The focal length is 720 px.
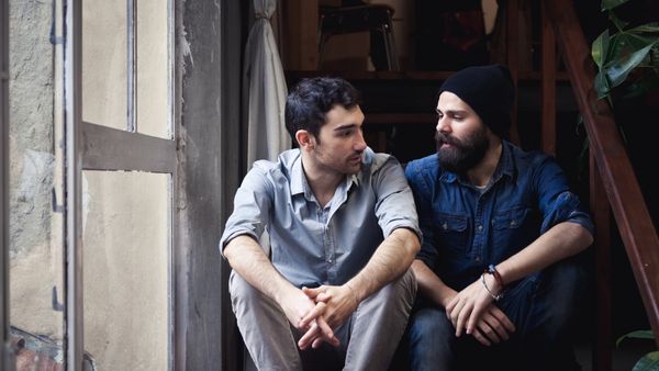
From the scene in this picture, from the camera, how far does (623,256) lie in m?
3.53

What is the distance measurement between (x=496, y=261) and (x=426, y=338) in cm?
41

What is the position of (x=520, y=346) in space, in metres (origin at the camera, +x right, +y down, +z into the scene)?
(0.54, 0.46, 2.05)

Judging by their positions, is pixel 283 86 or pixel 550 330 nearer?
pixel 550 330

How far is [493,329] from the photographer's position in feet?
6.61

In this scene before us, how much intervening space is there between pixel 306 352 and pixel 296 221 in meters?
0.41

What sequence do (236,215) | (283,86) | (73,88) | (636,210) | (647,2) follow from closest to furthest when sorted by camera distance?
(73,88), (636,210), (236,215), (283,86), (647,2)

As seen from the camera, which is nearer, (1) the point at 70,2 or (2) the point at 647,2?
(1) the point at 70,2

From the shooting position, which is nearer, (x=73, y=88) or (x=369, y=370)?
(x=73, y=88)

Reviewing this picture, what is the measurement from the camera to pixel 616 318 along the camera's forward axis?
11.4 ft

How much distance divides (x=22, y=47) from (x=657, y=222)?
313 centimetres

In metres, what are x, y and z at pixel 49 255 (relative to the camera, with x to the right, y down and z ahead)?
(-0.56, 0.14, 1.43)

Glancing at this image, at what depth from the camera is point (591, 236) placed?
6.80 ft

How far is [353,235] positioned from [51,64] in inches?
42.9

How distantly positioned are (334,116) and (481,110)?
1.58 ft

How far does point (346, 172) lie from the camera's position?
2.28 meters

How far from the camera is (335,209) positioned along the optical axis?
222 centimetres

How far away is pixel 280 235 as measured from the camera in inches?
90.4

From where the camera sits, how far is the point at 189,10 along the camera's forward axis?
241 centimetres

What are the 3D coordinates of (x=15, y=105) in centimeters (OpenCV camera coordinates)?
(-58, -15, 132)

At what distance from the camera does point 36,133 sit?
1395 millimetres

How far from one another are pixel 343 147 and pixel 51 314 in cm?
109

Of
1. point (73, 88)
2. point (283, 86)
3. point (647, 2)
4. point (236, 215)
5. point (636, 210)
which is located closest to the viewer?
point (73, 88)
